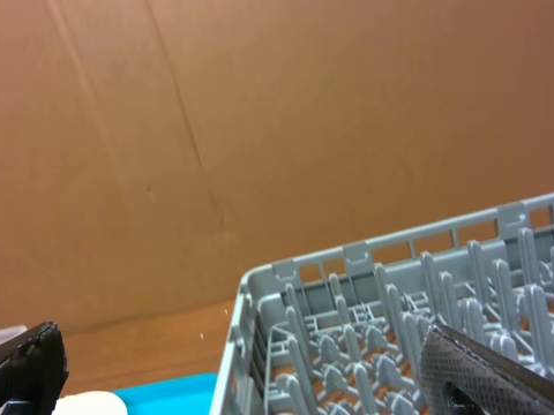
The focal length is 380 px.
Q: How far apart are the spot at pixel [260, 306] and the rack at [429, 311] in real space, point to point?
(A) 37.1 centimeters
(B) 67.2 centimeters
(C) 20.5 centimeters
A: (C)
Q: The rack at [429, 311] is how far from the camera?
(A) 76.2 centimeters
(B) 45.9 centimeters
A: (B)
Q: closer to camera: the spot at pixel [253, 280] or the spot at pixel [477, 204]?
(A) the spot at pixel [253, 280]
(B) the spot at pixel [477, 204]
A: (A)
Q: If I'm looking through this camera, how far away is the spot at pixel [35, 120]?
(A) 28.2 centimeters
(B) 59.3 centimeters
(C) 124.7 centimeters
A: (B)
Q: How far is the spot at pixel [260, 306] from where the picture was taken?
(A) 49.3 centimeters
(B) 14.5 centimeters
(C) 26.7 centimeters
(D) 91.0 centimeters
A: (A)
Q: What's the depth to the spot at pixel [19, 84]?
(A) 14.1 centimeters
(B) 116.9 centimeters
(C) 57.7 centimeters
(D) 28.5 centimeters
A: (C)
Q: Along the viewing direction, how far away is the spot at pixel [161, 98]?
(A) 40.5 centimeters
(B) 57.9 centimeters
A: (B)
Q: What is the Euclidean distance between the spot at pixel [35, 120] and the spot at pixel [477, 204]?
(A) 41.3 centimeters
(B) 73.2 centimeters
A: (B)
